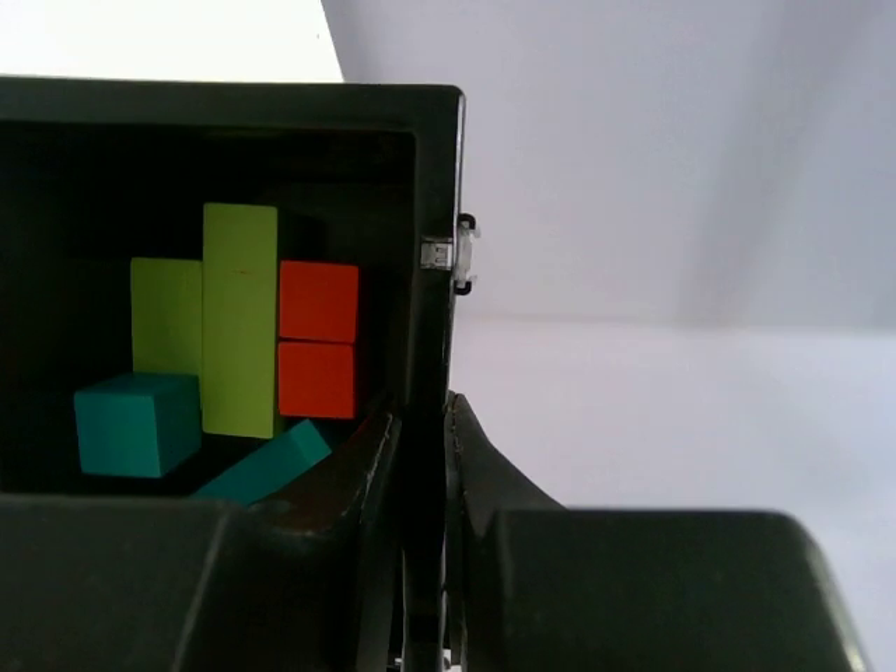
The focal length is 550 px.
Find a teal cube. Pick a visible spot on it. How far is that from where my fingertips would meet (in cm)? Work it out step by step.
Where the fingertips would meet: pixel (425, 405), depth ≈ 14.9 cm
Teal cube: pixel (137, 419), depth ≈ 15.4 cm
Forward = object depth − fingertip depth = 15.4 − 14.9 = 0.5 cm
Right of the fingertips ≈ -8.1 cm
Down from the fingertips ≈ 0.5 cm
Distance = √(forward² + right² + down²) = √(0.5² + (-8.1)² + 0.5²) = 8.1 cm
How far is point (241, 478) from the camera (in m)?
0.18
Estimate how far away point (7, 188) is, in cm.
13.5
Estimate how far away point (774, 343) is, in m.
0.63
